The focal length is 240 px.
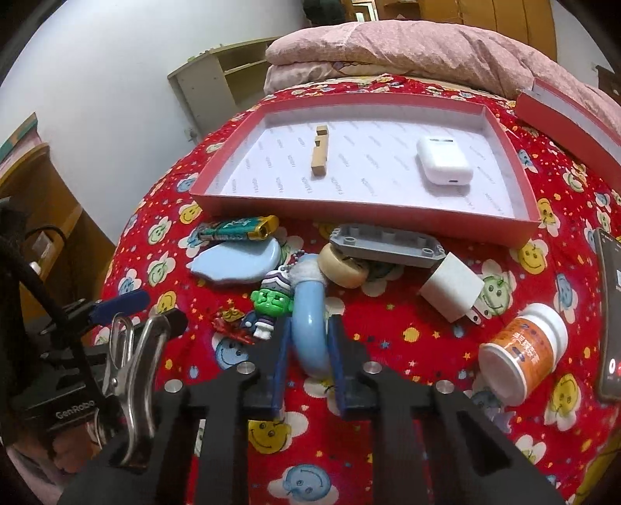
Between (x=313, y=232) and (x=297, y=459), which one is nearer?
(x=297, y=459)

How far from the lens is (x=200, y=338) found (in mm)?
156

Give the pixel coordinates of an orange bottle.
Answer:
[520,350]

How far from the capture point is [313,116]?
0.855 ft

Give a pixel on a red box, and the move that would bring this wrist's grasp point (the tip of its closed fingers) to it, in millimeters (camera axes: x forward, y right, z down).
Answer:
(361, 218), offset (22, 32, -64)

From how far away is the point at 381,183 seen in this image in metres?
0.182

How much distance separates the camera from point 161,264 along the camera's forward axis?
0.678 feet

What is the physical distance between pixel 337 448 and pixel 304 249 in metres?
0.132

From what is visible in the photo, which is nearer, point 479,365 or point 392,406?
point 392,406

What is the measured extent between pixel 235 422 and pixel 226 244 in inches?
5.64

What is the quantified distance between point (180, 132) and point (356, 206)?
155.0cm

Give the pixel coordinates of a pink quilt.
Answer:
[427,51]

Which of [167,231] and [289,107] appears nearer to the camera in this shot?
[167,231]

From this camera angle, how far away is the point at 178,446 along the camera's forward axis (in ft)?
0.151

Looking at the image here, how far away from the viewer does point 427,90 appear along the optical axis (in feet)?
1.089

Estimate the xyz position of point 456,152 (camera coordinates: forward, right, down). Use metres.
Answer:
(0.154, 0.118, -0.088)

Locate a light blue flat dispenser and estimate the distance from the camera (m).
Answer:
[241,262], 0.164 m

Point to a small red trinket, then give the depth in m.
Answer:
[227,326], 0.143 m

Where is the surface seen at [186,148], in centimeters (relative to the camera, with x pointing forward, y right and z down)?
(127.2, -80.0, -72.6)

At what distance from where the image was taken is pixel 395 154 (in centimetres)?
19.7

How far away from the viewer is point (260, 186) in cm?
21.6

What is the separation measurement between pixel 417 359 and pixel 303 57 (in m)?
0.856

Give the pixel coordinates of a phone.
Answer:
(611, 311)
